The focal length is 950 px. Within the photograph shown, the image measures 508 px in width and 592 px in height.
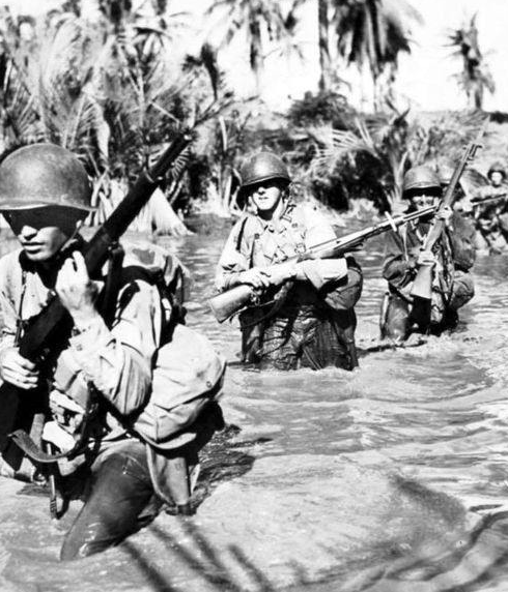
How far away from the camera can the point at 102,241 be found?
3.92 m

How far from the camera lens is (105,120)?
2297cm

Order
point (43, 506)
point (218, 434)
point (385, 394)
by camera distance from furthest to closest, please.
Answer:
point (385, 394), point (218, 434), point (43, 506)

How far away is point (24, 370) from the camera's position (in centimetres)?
414

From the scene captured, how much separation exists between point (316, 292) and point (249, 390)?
3.12 ft

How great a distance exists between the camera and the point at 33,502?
15.9 feet

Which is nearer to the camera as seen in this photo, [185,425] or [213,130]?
[185,425]

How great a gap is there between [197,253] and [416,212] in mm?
10965

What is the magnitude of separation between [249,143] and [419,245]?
20.8 meters

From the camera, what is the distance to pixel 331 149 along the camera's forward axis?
92.7 ft

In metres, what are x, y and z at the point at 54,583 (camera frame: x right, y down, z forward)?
(-0.81, 1.17, 3.86)

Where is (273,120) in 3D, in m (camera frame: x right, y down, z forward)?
(0.82, -7.50, 40.85)

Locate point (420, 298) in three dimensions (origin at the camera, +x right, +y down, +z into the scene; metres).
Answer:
(1.60, 0.03, 9.18)

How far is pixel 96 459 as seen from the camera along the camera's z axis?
166 inches

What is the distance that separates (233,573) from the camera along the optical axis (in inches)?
154

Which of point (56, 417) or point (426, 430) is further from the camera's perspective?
point (426, 430)

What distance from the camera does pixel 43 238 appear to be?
4.02m

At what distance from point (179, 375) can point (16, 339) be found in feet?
2.66

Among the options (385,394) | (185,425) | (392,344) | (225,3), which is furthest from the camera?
(225,3)

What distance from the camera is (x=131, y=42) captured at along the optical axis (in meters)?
23.1

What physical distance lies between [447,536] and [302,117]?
27.5 m

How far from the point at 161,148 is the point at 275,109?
18.9m

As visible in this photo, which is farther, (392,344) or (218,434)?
(392,344)
